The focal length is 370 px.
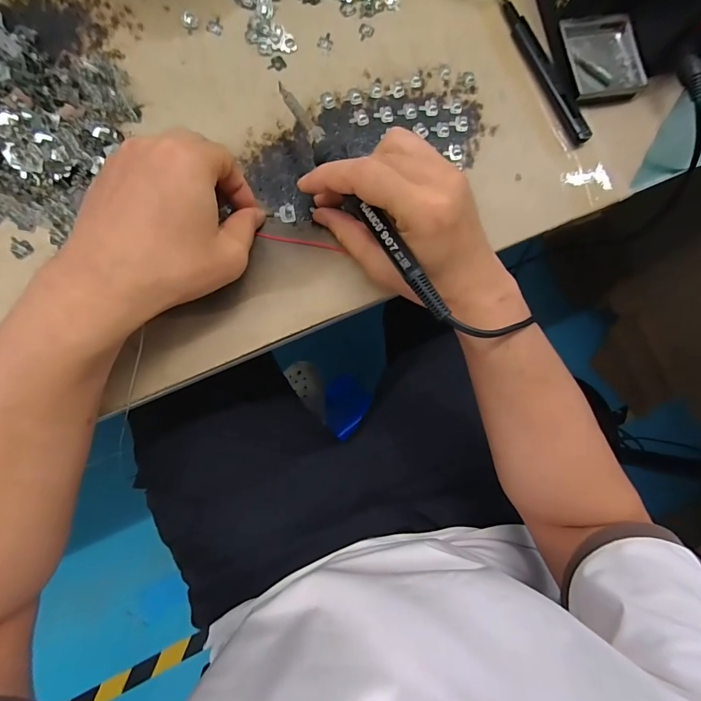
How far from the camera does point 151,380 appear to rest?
0.265 meters

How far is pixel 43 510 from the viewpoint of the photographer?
22.2 centimetres

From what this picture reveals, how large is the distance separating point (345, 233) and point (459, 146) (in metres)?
0.134

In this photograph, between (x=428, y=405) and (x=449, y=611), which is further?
(x=428, y=405)

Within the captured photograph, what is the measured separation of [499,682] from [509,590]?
68 millimetres

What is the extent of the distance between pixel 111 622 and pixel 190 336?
1.033 m

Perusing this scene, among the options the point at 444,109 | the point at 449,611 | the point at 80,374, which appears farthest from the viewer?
the point at 444,109

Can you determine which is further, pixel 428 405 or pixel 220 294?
pixel 428 405

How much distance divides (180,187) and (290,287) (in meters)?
0.103

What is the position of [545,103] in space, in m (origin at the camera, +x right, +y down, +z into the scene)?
(0.167, -0.212, 0.324)

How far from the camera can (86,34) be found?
284 mm

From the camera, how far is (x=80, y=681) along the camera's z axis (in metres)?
0.868

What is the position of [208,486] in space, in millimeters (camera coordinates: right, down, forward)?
(-146, 139, 383)

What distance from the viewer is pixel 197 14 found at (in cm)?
29.7

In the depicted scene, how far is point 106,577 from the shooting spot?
0.906 meters

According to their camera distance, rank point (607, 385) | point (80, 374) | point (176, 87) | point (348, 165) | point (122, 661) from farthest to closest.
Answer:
point (607, 385) → point (122, 661) → point (176, 87) → point (348, 165) → point (80, 374)

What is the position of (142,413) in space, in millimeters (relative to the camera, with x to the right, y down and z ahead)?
(-206, 62, 370)

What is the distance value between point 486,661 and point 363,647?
0.266ft

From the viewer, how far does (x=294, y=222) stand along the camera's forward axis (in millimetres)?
291

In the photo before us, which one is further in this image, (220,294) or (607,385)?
(607,385)

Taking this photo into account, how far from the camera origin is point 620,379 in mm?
1148

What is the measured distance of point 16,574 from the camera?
0.228 m

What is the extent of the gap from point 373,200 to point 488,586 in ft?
0.914
